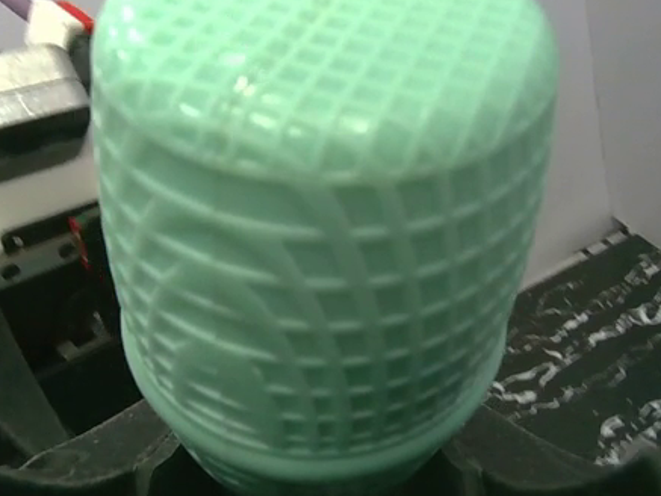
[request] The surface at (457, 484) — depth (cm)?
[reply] about 6.9 cm
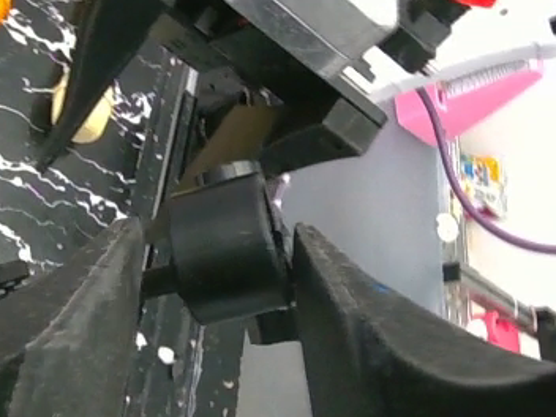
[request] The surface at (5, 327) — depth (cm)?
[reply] about 8.1 cm
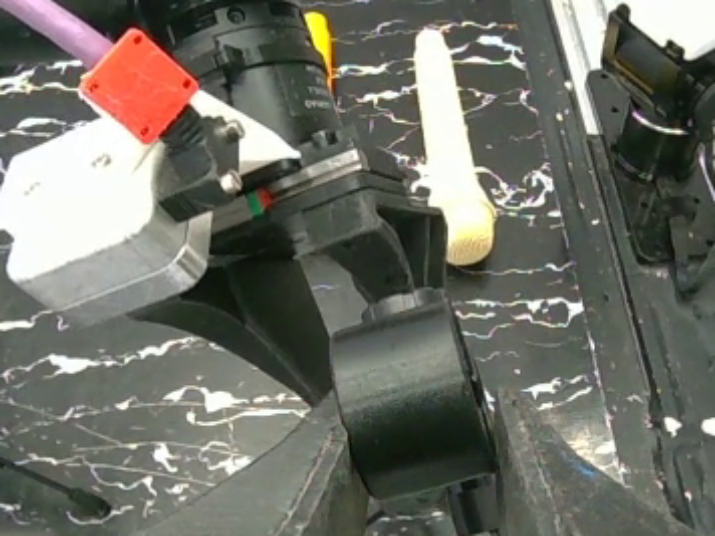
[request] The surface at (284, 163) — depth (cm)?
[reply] about 23.5 cm
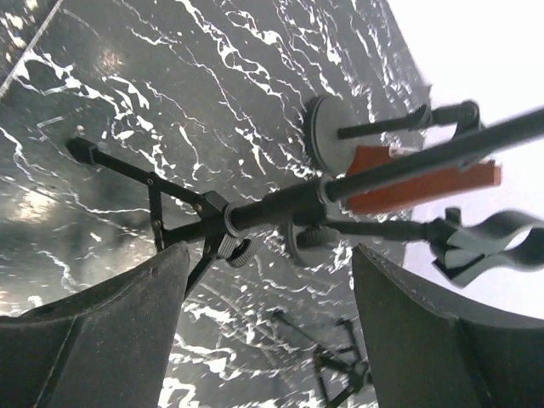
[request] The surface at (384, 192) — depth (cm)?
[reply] about 49.5 cm
